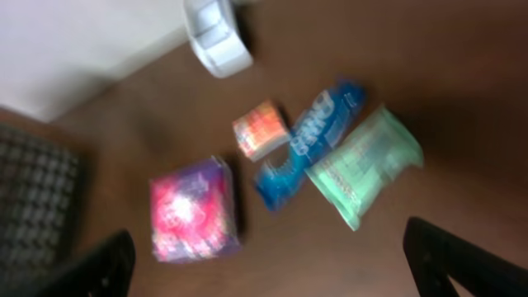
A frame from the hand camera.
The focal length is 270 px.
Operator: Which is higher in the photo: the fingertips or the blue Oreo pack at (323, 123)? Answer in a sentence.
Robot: In the photo, the blue Oreo pack at (323, 123) appears higher than the fingertips.
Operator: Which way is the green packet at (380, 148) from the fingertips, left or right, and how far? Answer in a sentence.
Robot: The sideways correction needed to align the end effector with the green packet at (380, 148) is 13.1 centimetres right.
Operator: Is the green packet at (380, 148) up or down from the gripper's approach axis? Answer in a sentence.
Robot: For pointing at the green packet at (380, 148), the required vertical shift in the gripper frame is down.
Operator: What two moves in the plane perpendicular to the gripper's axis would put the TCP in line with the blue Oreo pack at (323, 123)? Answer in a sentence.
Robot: The alignment correction needed for the blue Oreo pack at (323, 123) in the tool frame is 7.8 centimetres right and 4.4 centimetres down.
